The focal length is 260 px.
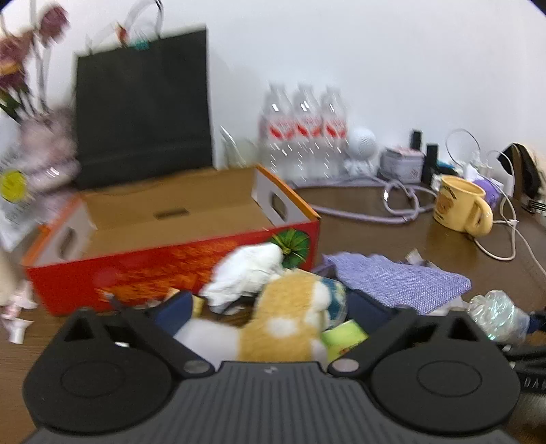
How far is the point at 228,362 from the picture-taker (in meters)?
0.06

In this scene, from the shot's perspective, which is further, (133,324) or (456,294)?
(456,294)

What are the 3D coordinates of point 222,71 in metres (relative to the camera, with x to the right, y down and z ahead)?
(-0.103, -0.329, 0.451)

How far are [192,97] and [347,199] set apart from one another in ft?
1.14

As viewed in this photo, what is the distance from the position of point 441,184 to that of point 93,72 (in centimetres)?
65.9

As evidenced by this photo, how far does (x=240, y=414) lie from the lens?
0.04m

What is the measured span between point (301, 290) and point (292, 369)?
121 millimetres

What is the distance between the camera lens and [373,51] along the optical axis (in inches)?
19.42

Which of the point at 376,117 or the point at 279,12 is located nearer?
the point at 279,12

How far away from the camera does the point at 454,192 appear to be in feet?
1.18

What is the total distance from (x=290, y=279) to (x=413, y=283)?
10.7cm

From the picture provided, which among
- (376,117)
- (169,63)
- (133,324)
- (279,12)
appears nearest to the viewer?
(133,324)

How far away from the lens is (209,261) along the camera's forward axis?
0.24 metres

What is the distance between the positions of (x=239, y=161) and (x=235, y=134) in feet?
0.21

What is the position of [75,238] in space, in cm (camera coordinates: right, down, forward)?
(-29.9, 1.3, 30.4)

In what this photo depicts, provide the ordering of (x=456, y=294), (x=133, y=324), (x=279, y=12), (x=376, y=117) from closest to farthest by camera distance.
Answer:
(x=133, y=324), (x=456, y=294), (x=279, y=12), (x=376, y=117)

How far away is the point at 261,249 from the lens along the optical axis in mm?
232

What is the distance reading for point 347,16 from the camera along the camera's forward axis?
43.6cm

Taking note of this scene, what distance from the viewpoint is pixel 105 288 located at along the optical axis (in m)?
0.22

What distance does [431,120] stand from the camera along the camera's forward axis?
0.63 m

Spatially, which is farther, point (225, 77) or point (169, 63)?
point (225, 77)

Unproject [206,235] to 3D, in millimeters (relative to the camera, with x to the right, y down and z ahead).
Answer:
(-98, 9, 371)

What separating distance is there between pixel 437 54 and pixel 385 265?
75.2 centimetres
